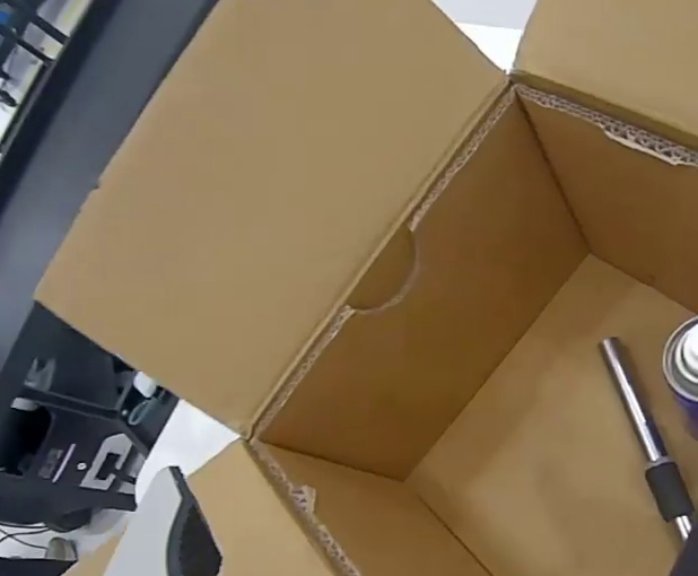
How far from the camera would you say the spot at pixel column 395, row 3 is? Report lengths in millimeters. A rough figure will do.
Approx. 275 mm
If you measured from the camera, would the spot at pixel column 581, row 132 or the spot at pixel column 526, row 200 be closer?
The spot at pixel column 581, row 132
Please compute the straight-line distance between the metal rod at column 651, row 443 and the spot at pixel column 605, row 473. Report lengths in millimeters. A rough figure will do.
Approx. 38 mm
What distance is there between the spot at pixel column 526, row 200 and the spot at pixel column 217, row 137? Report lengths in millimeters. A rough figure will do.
Approx. 165 mm
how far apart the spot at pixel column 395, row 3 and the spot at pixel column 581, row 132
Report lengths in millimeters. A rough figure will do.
Approx. 103 mm
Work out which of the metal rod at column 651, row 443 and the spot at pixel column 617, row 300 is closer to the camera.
The metal rod at column 651, row 443
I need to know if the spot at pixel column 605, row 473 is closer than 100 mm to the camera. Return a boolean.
False
